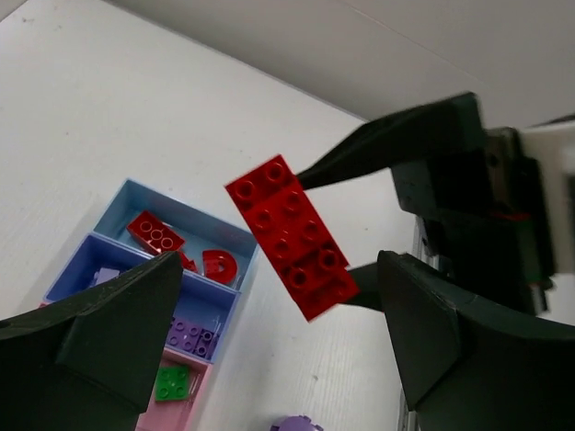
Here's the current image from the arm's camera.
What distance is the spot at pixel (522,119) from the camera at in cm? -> 62.6 centimeters
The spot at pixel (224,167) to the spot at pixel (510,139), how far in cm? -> 43.0 centimeters
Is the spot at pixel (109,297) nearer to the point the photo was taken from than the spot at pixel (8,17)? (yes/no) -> yes
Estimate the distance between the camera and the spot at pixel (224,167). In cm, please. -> 52.8 centimeters
